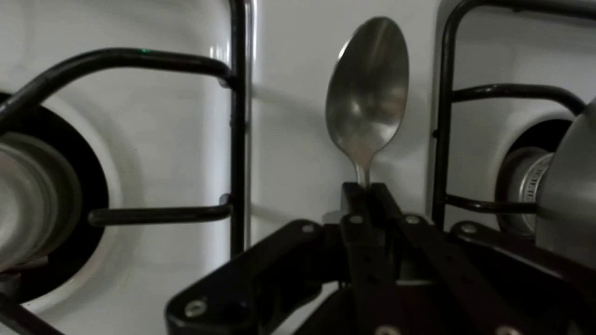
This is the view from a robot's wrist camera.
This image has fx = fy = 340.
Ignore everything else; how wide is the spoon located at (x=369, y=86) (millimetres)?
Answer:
Looks like 38mm.
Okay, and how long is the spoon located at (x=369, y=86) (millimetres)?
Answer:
About 64mm, I think.
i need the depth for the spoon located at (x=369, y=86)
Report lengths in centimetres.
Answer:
The camera is 16.0cm from the spoon located at (x=369, y=86).
